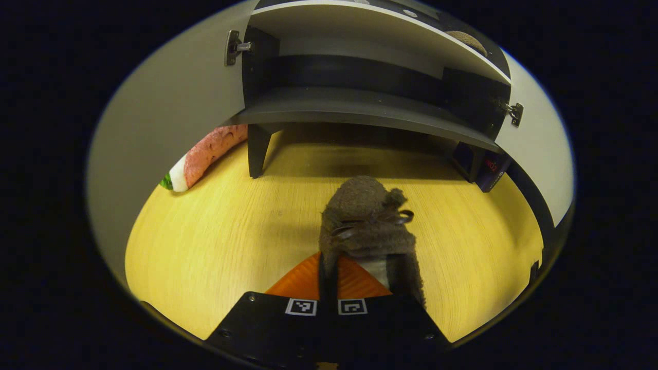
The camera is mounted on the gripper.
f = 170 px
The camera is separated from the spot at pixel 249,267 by 152 mm.
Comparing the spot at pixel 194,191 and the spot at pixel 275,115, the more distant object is the spot at pixel 194,191.
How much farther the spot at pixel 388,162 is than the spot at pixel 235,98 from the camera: 177 mm.
